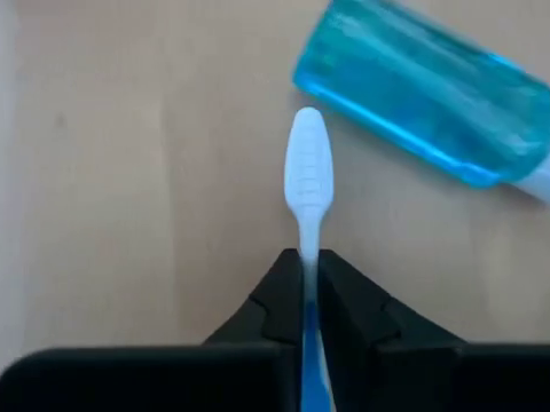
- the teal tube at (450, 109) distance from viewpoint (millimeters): 99
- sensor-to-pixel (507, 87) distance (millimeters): 98
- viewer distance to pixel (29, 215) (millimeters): 118
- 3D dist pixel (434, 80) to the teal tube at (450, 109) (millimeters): 9
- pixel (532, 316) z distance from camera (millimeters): 112
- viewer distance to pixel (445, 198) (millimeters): 115
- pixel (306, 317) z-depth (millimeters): 98
